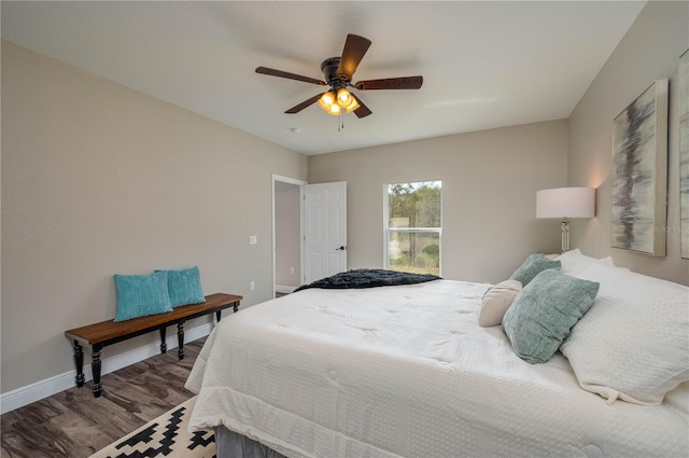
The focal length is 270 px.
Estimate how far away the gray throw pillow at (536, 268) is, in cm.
202.3
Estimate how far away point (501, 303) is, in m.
1.535
